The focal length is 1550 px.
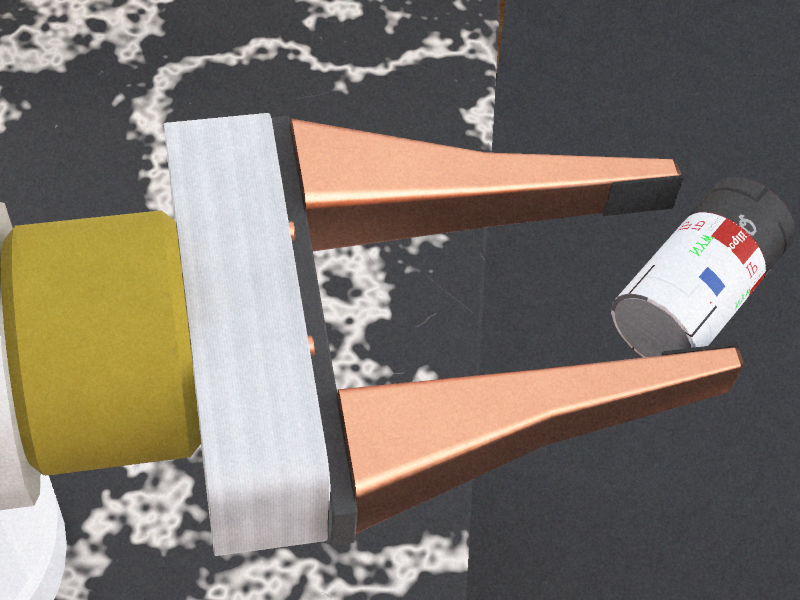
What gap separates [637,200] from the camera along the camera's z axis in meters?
0.43

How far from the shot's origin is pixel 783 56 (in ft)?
7.15

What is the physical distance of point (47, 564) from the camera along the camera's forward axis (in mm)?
682

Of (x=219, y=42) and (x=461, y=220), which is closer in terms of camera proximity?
(x=461, y=220)

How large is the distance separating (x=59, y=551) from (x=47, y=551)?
15 millimetres

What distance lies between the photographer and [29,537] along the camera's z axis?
0.69 m

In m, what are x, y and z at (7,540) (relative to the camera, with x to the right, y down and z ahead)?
(-0.173, 0.106, 0.684)

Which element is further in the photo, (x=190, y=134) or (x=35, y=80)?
(x=35, y=80)

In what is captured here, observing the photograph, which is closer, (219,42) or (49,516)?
(49,516)

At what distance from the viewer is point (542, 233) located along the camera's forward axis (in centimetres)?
199.1

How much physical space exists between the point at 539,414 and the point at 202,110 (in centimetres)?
53.7

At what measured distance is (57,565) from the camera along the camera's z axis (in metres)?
0.70

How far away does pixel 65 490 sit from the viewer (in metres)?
0.74

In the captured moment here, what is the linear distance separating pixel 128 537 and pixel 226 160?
368mm

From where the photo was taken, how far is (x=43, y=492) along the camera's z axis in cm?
69.8

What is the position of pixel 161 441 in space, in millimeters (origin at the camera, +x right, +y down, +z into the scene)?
(-57, 34, 374)

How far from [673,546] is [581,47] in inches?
30.20
